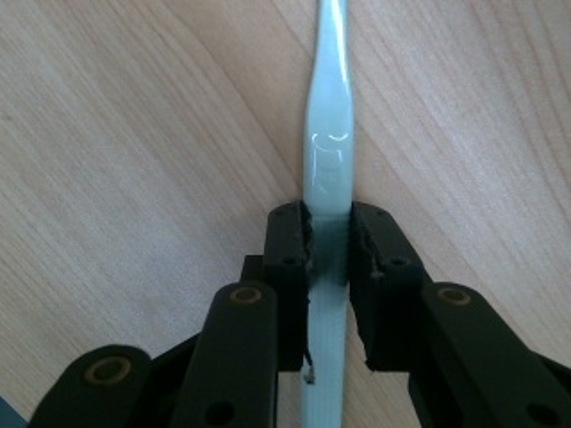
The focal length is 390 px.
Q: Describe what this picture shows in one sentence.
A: Two black gripper fingers are closed around a long, shiny, pale blue object above a light wooden surface.
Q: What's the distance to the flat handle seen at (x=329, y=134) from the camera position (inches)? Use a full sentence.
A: The camera sees the flat handle seen at (x=329, y=134) at a depth of 3.8 inches.
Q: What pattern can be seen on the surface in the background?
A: It has a light brown wood grain pattern with fine streaks.
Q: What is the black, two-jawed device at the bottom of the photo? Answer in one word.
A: Gripper
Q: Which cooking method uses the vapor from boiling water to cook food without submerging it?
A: Steaming
